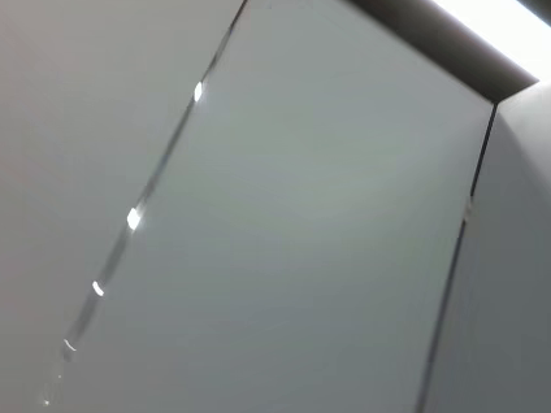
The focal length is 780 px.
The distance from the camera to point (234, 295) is 91.8 cm.
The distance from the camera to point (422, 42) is 289.6 cm.
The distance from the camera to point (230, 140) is 98.2 cm.
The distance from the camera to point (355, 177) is 104.9 cm.
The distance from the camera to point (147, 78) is 95.6 cm.
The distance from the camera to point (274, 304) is 93.6 cm.
